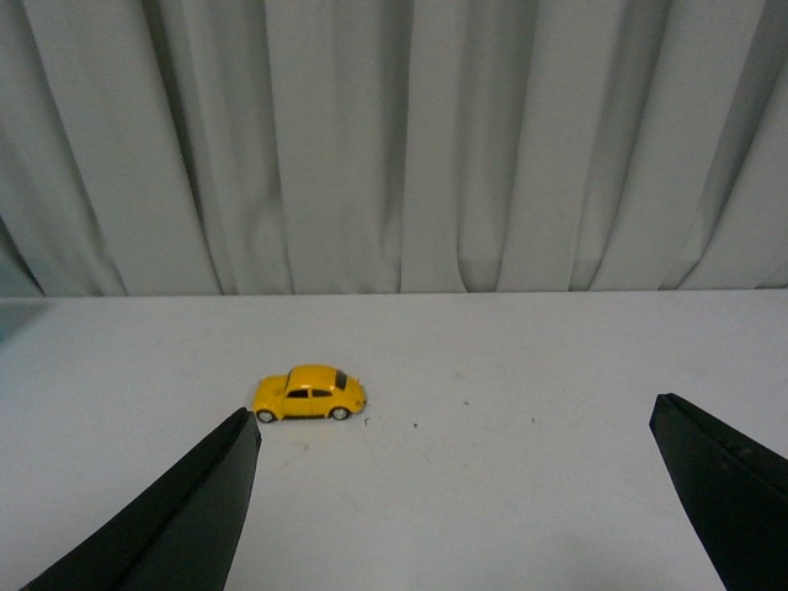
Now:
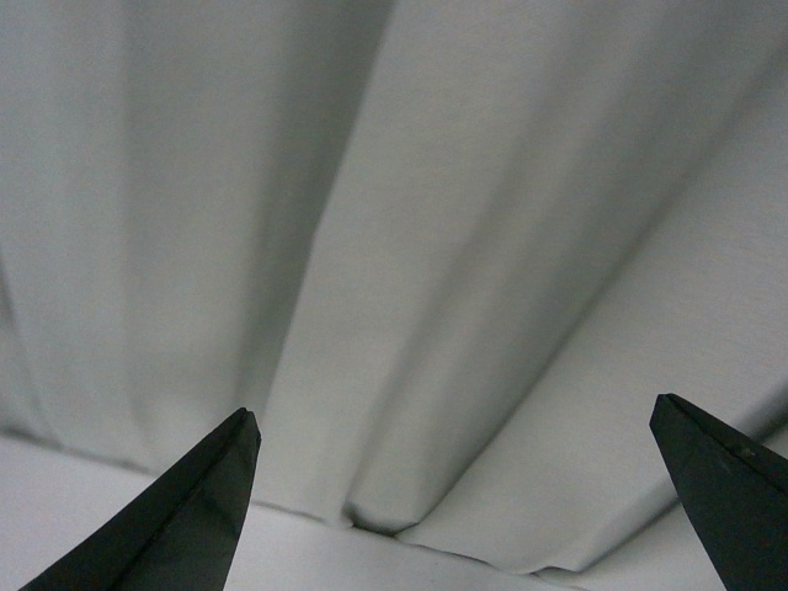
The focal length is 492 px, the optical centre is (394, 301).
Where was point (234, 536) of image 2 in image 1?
on the gripper
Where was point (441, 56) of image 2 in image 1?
out of view
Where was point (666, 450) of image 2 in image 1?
on the gripper
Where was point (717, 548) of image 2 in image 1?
on the gripper
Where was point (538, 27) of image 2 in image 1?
out of view
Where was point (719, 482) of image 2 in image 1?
on the gripper
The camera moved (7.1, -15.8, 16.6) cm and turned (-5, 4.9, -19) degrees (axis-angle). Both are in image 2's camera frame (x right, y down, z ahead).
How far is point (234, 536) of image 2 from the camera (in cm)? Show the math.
In image 1: it moves with the camera, so can't triangulate
Depth by eye ≈ 9.1 cm
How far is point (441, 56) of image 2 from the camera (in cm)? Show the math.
In image 1: out of view, so can't triangulate
Depth by eye ≈ 13.6 cm
